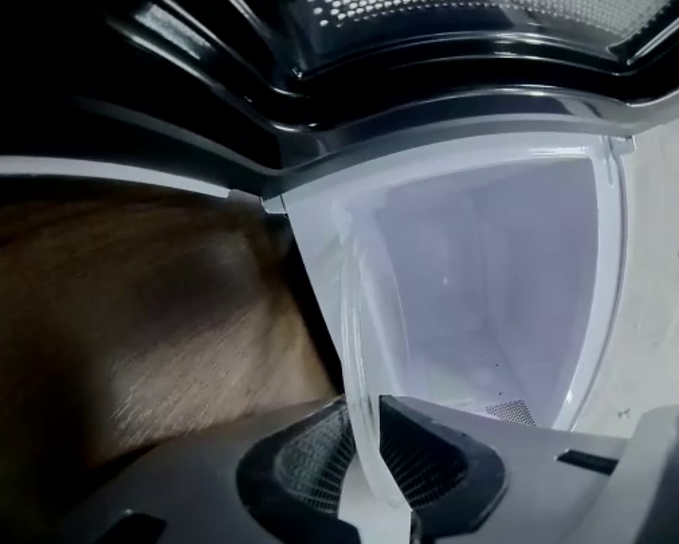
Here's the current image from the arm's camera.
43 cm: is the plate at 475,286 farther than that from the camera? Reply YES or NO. NO
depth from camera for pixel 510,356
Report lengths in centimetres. 23.9 cm
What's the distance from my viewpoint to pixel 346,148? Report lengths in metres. 0.082 m
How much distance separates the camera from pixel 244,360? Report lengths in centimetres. 9.6 cm
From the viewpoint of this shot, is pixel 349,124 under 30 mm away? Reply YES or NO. NO
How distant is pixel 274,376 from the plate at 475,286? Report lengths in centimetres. 36.9 cm
